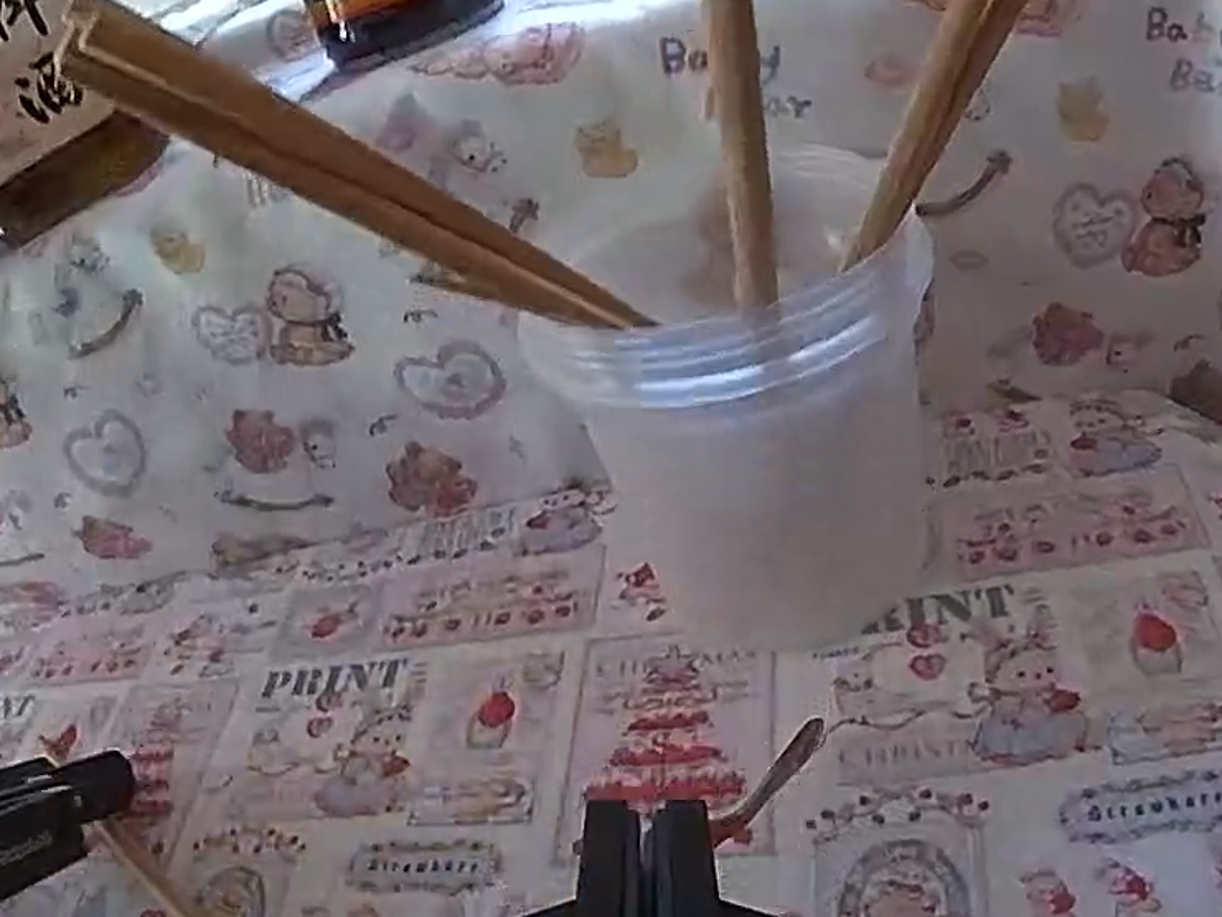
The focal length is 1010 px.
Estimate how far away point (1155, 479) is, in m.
0.268
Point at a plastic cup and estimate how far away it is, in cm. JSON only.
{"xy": [766, 447], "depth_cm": 21.5}
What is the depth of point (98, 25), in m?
0.128
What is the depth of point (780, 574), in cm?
24.8
